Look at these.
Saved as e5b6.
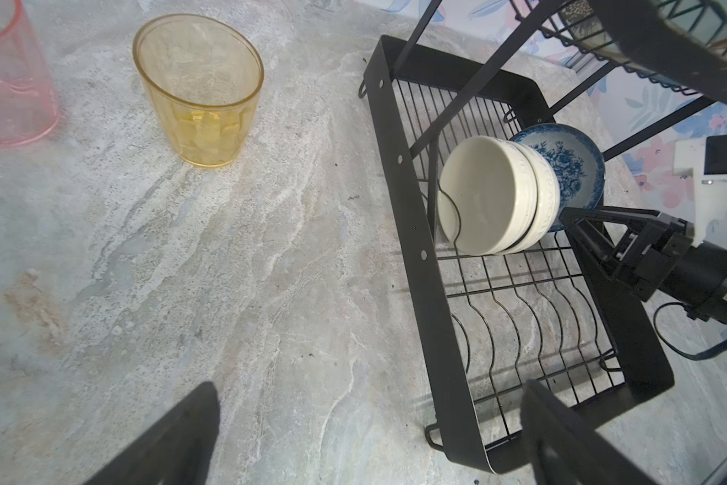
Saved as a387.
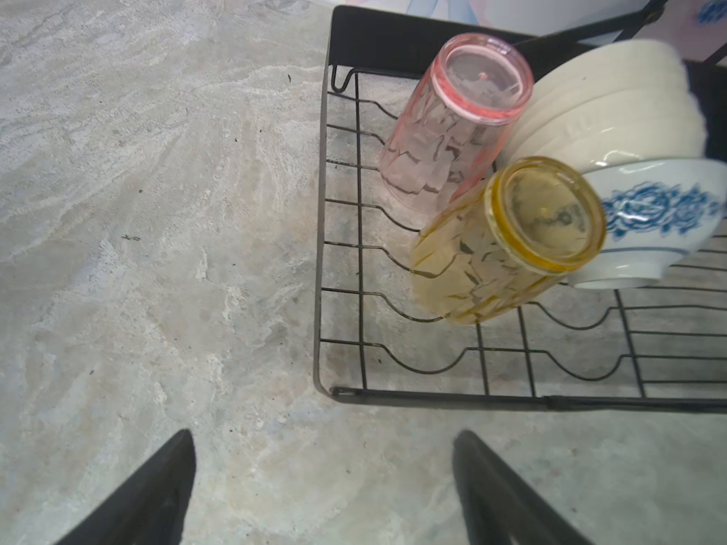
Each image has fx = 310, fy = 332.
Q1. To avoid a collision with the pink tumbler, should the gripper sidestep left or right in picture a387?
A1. left

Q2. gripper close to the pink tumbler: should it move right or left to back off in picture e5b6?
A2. right

